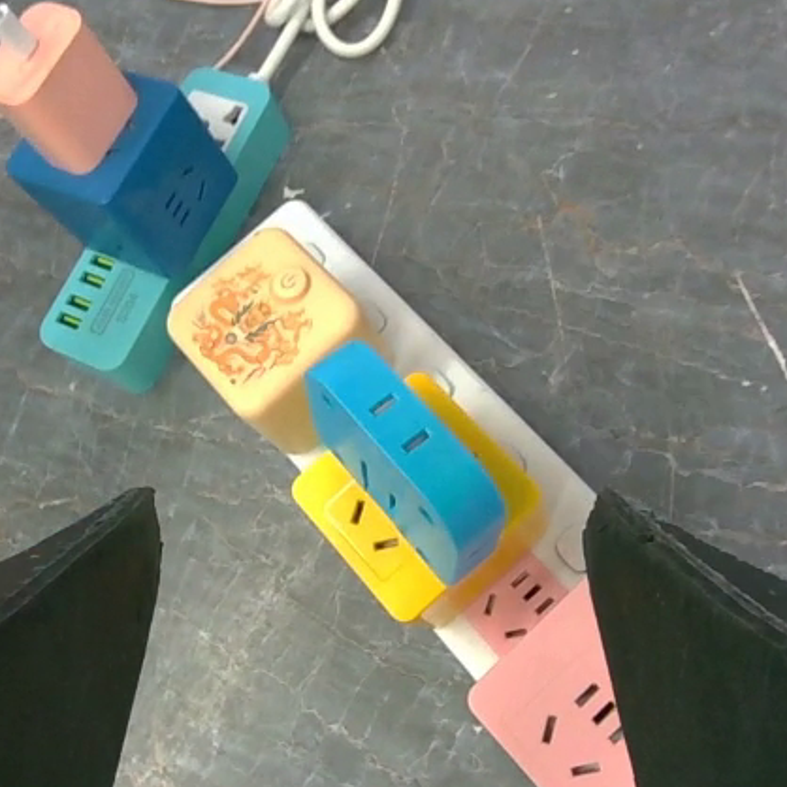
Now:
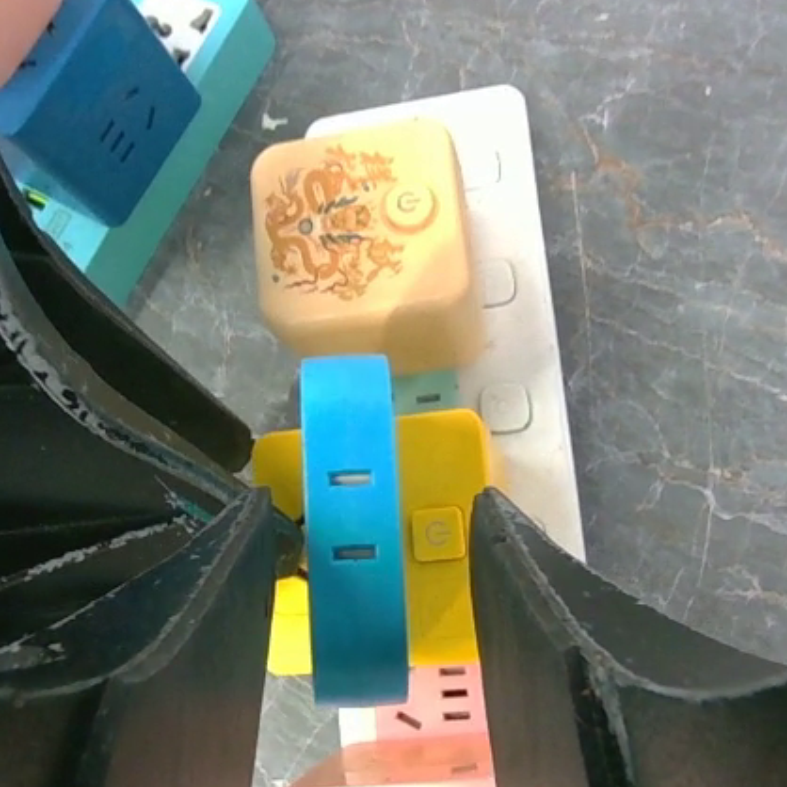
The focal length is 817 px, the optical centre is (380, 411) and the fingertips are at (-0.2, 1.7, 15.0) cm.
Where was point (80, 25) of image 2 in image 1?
[152, 121]
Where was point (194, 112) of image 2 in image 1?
[233, 185]
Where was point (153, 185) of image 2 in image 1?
[202, 244]
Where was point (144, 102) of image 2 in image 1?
[196, 178]
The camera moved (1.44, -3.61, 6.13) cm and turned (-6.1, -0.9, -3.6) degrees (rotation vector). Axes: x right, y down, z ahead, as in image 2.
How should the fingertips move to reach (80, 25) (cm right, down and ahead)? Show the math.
In image 1: (152, 121)
Lens distortion: small
With the camera's turn undone = (152, 121) rotated by (6.1, 0.9, 3.6) degrees = (178, 6)
Parallax in x = 178 - 80 = 98 px
Pixels from centre = 178 - 380 = -202 px
Depth = (focal length × move right - pixels from centre × move ahead) / parallax = (817 × 1.44 - (-202) × 6.13) / 98 = (1176.48 - (-1238.26)) / 98 = 2414.74 / 98 = 24.6 cm
Right of the camera ≈ -9.2 cm
Down from the camera ≈ -11.8 cm
Offset = (right, down, depth) - fingertips = (-9.2, -11.8, 24.6) - (-0.2, 1.7, 15.0) = (-9.0, -13.5, 9.6) cm
If I closed now, would that point be between the fingertips? no
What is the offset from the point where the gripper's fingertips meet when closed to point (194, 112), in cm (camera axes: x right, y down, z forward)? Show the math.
In image 1: (233, 185)
Lens distortion: small
With the camera's turn undone = (233, 185) rotated by (6.1, 0.9, 3.6) degrees = (259, 80)
Parallax in x = 259 - 194 = 65 px
Pixels from centre = 259 - 380 = -121 px
Depth = (focal length × move right - pixels from centre × move ahead) / parallax = (817 × 1.44 - (-121) × 6.13) / 65 = (1176.48 - (-741.73)) / 65 = 1918.21 / 65 = 29.5 cm
Right of the camera = (x - centre x) × depth / focal length = (194 - 380) × 29.5 / 817 = -6.7 cm
Down from the camera = (y - centre y) × depth / focal length = (112 - 411) × 29.5 / 817 = -10.8 cm
Offset = (right, down, depth) - fingertips = (-6.7, -10.8, 29.5) - (-0.2, 1.7, 15.0) = (-6.5, -12.5, 14.5) cm
If I closed now, would that point be between the fingertips? no
